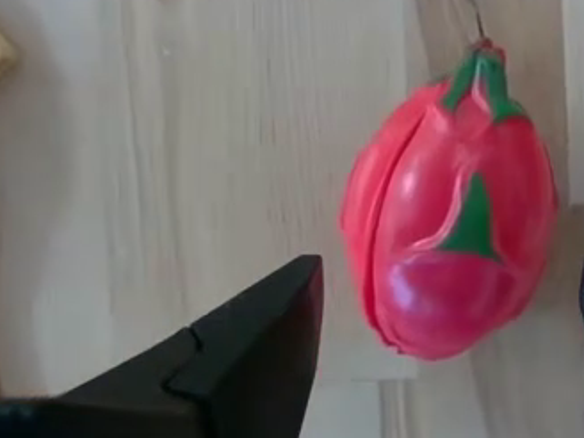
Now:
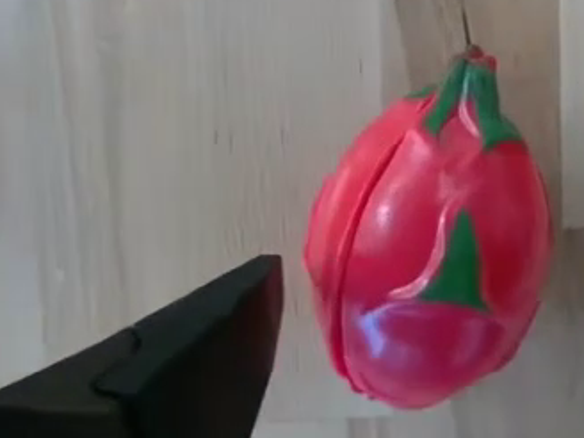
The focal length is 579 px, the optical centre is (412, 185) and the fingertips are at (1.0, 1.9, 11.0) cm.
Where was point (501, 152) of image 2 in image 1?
[509, 125]
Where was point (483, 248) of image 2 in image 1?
[494, 205]
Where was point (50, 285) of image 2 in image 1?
[116, 262]
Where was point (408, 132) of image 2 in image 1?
[428, 110]
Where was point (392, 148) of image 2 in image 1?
[415, 125]
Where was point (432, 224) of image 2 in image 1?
[449, 185]
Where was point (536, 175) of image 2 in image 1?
[541, 146]
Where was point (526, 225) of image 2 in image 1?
[532, 187]
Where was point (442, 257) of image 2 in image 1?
[459, 212]
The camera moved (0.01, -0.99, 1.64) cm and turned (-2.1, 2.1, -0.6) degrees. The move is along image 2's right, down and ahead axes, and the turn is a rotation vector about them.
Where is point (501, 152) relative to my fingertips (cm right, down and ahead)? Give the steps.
Match in image 1: (509, 125)
Lens distortion: small
With the camera's turn undone = (509, 125) rotated by (2.1, -2.1, 0.6) degrees = (488, 105)
Disparity in y = 105 − 152 = -47 px
Pixels from centre = 105 − 185 = -80 px
Depth = (focal length × move down − pixels from centre × move ahead) ÷ disparity = (579 × (-0.99) − (-80) × 1.64) ÷ (-47) = (-573.21 − (-131.2)) ÷ (-47) = -442.01 ÷ (-47) = 9.4 cm
Right of the camera = (x − centre x) × depth ÷ focal length = (501 − 412) × 9.4 ÷ 579 = 1.4 cm
Down from the camera = (y − centre y) × depth ÷ focal length = (152 − 185) × 9.4 ÷ 579 = -0.5 cm
Offset = (right, down, depth) − fingertips = (1.4, -0.5, 9.4) − (1.0, 1.9, 11.0) = (0.4, -2.4, -1.6) cm
If I closed now, would that point be between the fingertips? no
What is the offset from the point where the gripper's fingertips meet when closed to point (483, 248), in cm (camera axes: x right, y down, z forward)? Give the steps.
Match in image 1: (494, 205)
Lens distortion: small
With the camera's turn undone = (494, 205) rotated by (2.1, -2.1, 0.6) degrees = (472, 184)
Disparity in y = 184 − 248 = -64 px
Pixels from centre = 184 − 185 = -1 px
Depth = (focal length × move down − pixels from centre × move ahead) ÷ disparity = (579 × (-0.99) − (-1) × 1.64) ÷ (-64) = (-573.21 − (-1.64)) ÷ (-64) = -571.57 ÷ (-64) = 8.9 cm
Right of the camera = (x − centre x) × depth ÷ focal length = (483 − 412) × 8.9 ÷ 579 = 1.1 cm
Down from the camera = (y − centre y) × depth ÷ focal length = (248 − 185) × 8.9 ÷ 579 = 1.0 cm
Offset = (right, down, depth) − fingertips = (1.1, 1.0, 8.9) − (1.0, 1.9, 11.0) = (0.1, -0.9, -2.1) cm
If I closed now, would that point be between the fingertips? maybe
